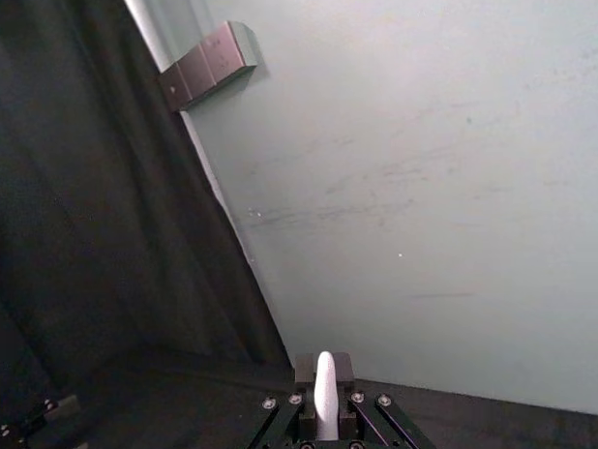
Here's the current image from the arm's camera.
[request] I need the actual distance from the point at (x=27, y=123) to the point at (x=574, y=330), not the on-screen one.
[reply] Somewhere around 108.4 cm.
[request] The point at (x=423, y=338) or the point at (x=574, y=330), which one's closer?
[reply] It looks like the point at (x=574, y=330) is nearer.
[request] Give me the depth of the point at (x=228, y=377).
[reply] It's 59.9 cm away.
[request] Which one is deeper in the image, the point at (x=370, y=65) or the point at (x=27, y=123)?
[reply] Looks like the point at (x=27, y=123).
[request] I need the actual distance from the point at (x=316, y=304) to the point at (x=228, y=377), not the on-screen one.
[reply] My estimate is 35.9 cm.
